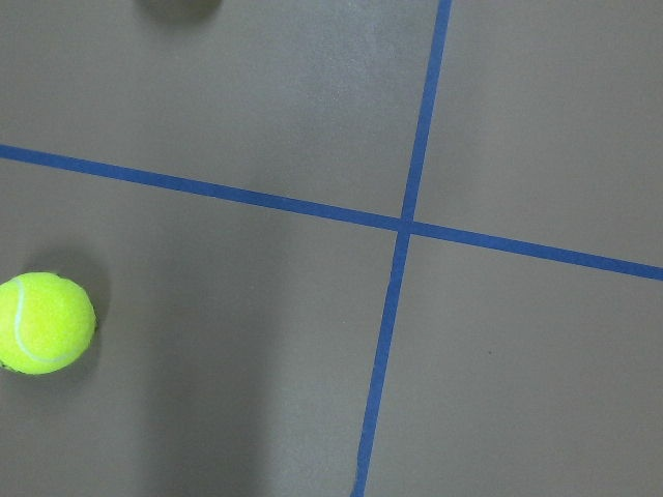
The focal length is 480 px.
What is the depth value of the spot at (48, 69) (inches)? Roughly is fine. Around 14 in.
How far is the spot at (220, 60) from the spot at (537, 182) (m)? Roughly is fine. Straight line: 0.26 m.
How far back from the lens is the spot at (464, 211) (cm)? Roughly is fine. 37 cm or so.
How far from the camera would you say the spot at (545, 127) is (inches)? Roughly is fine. Approximately 15 in.
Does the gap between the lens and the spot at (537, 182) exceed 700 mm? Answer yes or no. No.
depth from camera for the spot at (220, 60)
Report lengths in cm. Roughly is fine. Its depth is about 37 cm.
